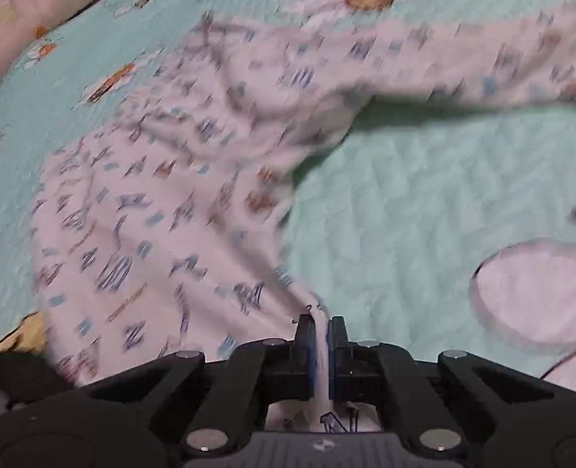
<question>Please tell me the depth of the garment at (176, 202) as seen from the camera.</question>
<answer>About 24.2 centimetres from the camera.</answer>
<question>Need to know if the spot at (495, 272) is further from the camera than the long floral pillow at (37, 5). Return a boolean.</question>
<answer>false</answer>
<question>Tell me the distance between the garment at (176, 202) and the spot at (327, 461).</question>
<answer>The distance is about 21.0 centimetres.</answer>
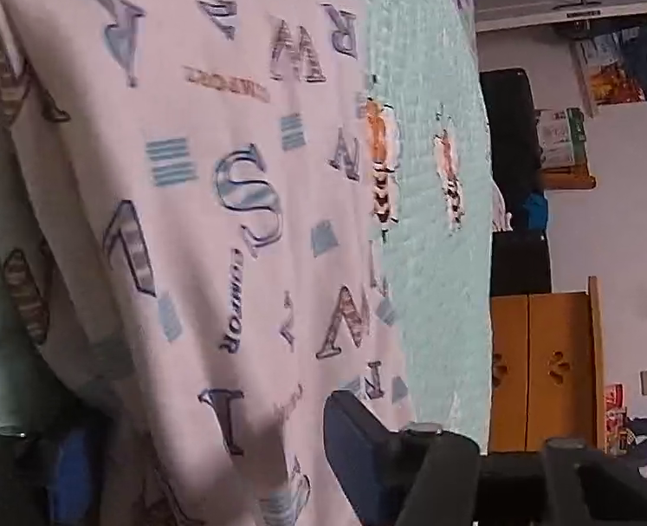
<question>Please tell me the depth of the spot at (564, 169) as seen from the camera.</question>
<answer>About 240.2 centimetres from the camera.</answer>
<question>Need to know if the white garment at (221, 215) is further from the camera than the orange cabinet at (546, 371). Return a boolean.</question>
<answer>false</answer>
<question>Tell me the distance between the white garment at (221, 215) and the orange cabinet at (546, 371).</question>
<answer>The distance is about 147.9 centimetres.</answer>
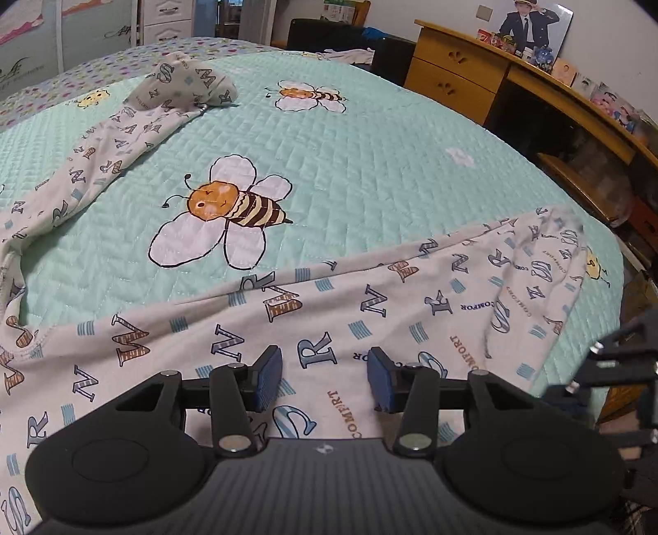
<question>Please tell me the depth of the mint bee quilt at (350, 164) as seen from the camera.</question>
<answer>About 30.8 centimetres from the camera.</answer>
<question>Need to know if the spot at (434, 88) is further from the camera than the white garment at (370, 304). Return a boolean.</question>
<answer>true</answer>
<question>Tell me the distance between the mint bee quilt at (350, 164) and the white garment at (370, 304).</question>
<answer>The distance is about 18.4 centimetres.</answer>
